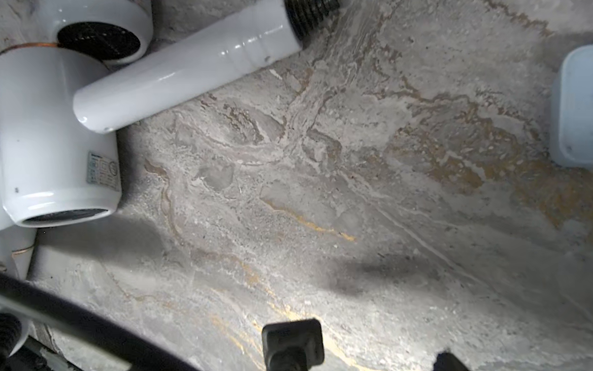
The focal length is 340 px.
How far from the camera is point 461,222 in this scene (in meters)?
0.174

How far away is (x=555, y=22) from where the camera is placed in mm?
163

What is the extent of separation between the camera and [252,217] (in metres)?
0.228

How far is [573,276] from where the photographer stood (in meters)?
0.153

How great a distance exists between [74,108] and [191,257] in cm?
13.2

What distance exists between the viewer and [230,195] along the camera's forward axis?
9.32 inches

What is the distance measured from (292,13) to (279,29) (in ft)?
0.041

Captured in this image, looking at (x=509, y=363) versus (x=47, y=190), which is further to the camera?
(x=47, y=190)

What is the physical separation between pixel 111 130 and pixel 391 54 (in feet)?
0.686

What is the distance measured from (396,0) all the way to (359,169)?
0.095 meters

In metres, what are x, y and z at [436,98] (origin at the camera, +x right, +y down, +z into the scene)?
(0.076, -0.044, 0.184)

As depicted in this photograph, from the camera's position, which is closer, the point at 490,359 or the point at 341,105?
the point at 490,359

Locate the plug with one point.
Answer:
(292,345)

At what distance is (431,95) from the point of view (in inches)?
7.29

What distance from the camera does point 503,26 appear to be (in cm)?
17.2

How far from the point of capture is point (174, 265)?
253 millimetres

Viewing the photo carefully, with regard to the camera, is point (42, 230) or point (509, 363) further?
point (42, 230)

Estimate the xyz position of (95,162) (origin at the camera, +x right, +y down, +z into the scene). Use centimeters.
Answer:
(-15.1, -1.6, 25.7)
